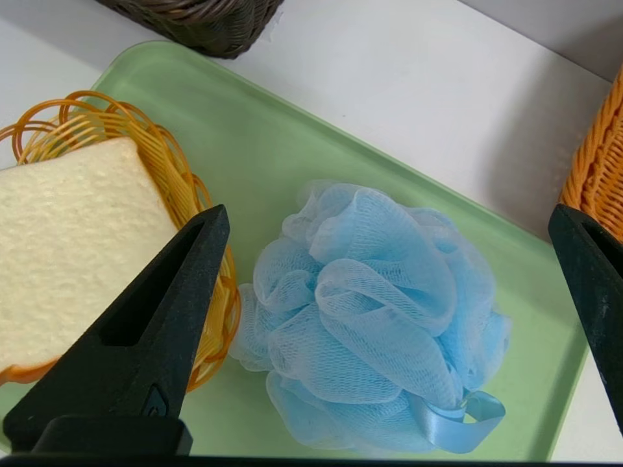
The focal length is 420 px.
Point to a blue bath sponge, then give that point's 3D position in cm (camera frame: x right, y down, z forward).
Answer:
(367,318), at (2.2, 3.3, 16.5)

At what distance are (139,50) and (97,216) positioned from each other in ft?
0.47

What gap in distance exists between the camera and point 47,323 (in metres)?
0.20

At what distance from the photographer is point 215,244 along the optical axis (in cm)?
11.1

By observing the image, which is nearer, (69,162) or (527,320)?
(69,162)

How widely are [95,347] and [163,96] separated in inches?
10.79

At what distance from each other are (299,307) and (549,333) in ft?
0.63

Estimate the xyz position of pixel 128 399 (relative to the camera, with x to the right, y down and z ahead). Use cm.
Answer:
(-2.8, 2.5, 6.7)

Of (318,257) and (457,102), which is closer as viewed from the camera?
(318,257)

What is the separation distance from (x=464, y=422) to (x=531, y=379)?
0.12 meters

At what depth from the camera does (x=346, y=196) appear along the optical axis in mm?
197

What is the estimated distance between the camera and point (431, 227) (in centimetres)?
19.8

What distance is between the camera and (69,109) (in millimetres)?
256

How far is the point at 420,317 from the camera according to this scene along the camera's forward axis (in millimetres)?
167

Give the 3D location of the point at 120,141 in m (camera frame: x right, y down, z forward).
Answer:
(-0.109, -0.053, 0.254)

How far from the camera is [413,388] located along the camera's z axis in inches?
6.54

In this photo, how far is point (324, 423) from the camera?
19.8 centimetres

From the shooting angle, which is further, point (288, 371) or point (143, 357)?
point (288, 371)
